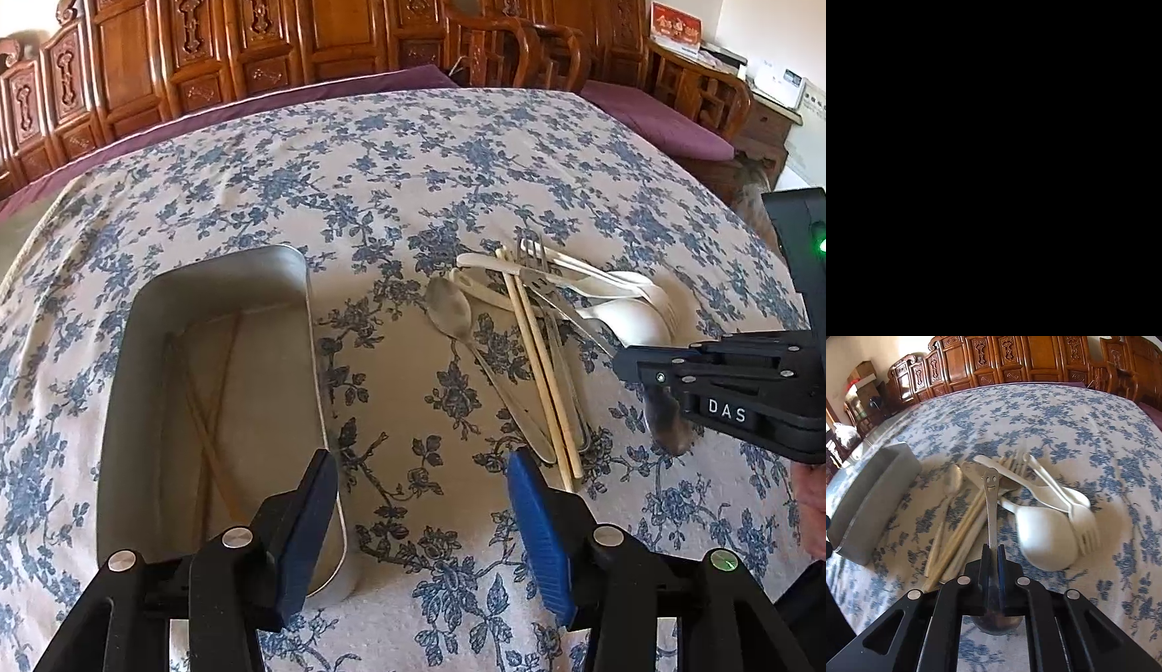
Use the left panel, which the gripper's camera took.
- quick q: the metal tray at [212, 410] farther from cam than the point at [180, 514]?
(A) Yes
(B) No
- (A)
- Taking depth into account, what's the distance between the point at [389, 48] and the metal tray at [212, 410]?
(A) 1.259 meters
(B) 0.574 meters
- (A)
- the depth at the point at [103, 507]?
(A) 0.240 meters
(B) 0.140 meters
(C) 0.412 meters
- (B)
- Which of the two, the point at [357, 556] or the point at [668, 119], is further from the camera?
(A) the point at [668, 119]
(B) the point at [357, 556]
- (A)
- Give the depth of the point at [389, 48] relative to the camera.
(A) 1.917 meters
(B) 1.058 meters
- (B)
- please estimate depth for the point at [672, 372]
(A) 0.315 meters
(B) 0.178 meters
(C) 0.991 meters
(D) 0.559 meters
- (B)
